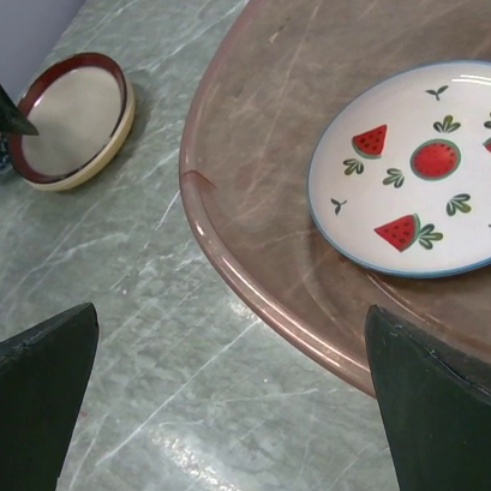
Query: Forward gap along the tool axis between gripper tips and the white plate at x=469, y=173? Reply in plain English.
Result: That'd be 8.4 in.
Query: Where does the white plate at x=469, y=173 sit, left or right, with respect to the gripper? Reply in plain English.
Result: Right, as far as I can tell.
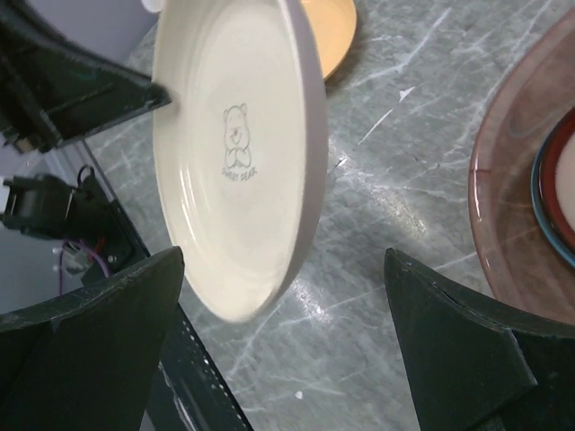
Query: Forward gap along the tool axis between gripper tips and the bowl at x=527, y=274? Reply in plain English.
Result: That'd be 3.7 in.
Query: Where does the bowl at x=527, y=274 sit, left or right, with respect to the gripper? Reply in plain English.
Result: Right, as far as I can tell.
